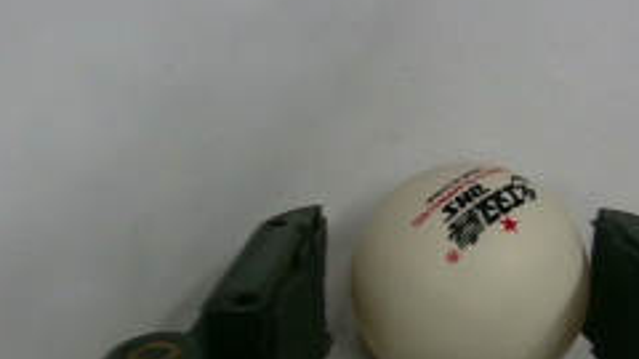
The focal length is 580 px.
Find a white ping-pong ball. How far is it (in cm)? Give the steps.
Pixel: (469, 280)
Endpoints: (352, 283), (587, 283)
Size in the image = 587 - 352 = 235 px
True size ≈ 3.3 cm
Distance from the camera = focal length × true size / size in the image = 580 × 3.3 / 235 = 8.1 cm
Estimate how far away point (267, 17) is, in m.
0.13
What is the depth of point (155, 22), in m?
0.13
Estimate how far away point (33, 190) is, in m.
0.12
